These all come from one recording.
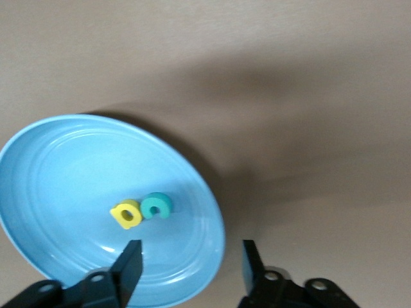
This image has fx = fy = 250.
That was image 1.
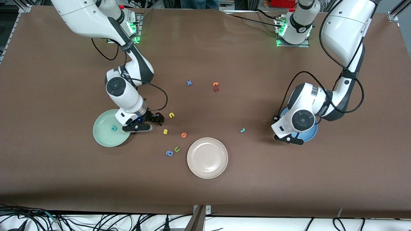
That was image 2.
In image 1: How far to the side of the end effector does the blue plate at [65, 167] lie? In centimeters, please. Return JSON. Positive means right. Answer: {"right_cm": -11}
